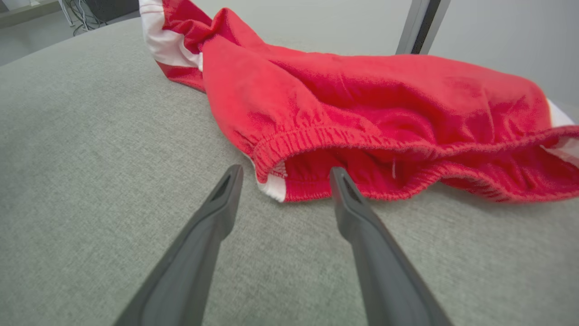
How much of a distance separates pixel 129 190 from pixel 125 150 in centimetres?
4.0

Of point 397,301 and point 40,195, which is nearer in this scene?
point 397,301

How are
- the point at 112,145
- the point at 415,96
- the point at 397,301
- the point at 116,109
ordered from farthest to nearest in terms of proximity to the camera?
the point at 116,109 > the point at 112,145 > the point at 415,96 > the point at 397,301

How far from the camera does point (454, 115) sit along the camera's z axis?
124mm

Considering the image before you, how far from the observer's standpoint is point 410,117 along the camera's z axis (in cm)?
13.7

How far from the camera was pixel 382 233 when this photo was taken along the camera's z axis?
70 millimetres

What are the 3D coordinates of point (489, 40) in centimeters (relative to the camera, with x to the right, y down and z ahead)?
(41.9, -24.6, 43.9)

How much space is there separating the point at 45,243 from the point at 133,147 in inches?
3.08

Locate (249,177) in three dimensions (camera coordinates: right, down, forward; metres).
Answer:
(-0.024, 0.012, 0.143)

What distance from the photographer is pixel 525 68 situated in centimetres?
43.2

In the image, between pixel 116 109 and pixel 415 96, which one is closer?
pixel 415 96

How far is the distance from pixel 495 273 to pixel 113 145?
256 millimetres

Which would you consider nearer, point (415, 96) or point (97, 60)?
point (415, 96)

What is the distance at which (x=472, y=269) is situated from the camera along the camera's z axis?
0.104 meters

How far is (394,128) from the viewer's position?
0.462ft

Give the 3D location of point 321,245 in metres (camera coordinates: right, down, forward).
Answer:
(0.017, 0.044, 0.114)

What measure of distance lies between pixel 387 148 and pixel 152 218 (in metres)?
0.138

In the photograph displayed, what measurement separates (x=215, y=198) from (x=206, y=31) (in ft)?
0.642

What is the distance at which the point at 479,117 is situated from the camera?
12.4 cm

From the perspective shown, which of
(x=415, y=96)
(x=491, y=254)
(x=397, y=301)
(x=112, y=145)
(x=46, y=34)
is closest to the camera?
(x=397, y=301)

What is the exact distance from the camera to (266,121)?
0.429ft

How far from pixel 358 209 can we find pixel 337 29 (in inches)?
24.27

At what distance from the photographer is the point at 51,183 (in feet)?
0.493
